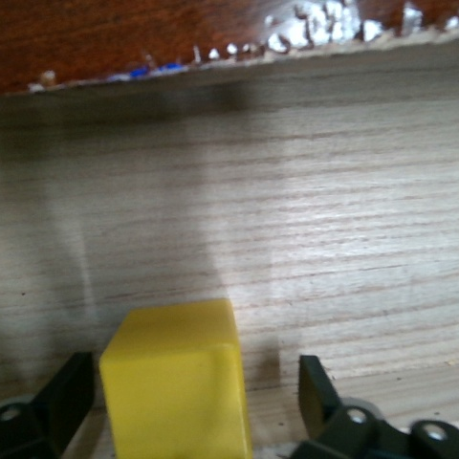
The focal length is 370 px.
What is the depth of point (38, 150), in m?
0.162
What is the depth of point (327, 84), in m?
0.163
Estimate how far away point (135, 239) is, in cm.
16.9
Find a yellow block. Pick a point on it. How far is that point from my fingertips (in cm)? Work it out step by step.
Where the fingertips would meet: pixel (199, 365), depth: about 16.4 cm
Yellow block: pixel (171, 370), depth: about 12.7 cm
Forward = object depth - fingertip depth = 12.7 - 16.4 = -3.7 cm
Right of the fingertips: about -0.7 cm
Down from the fingertips: about -1.2 cm
Total distance = sqrt(forward^2 + right^2 + down^2) = sqrt((-3.7)^2 + (-0.7)^2 + (-1.2)^2) = 4.0 cm
